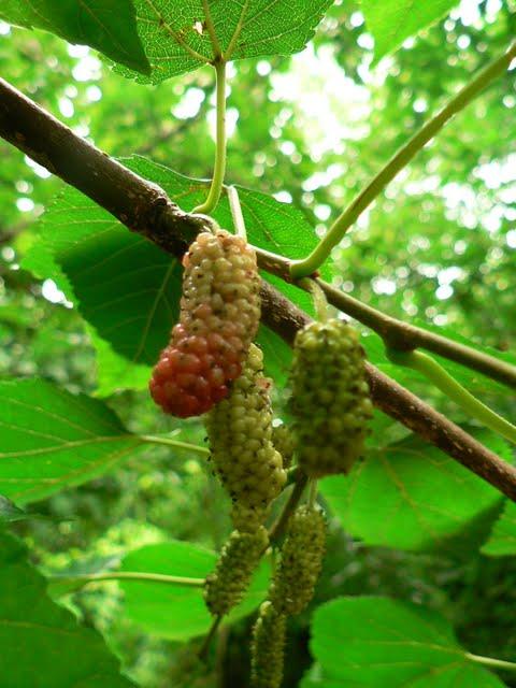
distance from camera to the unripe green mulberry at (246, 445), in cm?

13.8

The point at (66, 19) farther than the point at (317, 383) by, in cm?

3.5

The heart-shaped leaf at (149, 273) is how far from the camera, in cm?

20.0

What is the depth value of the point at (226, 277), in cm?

13.8

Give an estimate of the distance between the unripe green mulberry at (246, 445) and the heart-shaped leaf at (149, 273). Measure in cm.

7.0

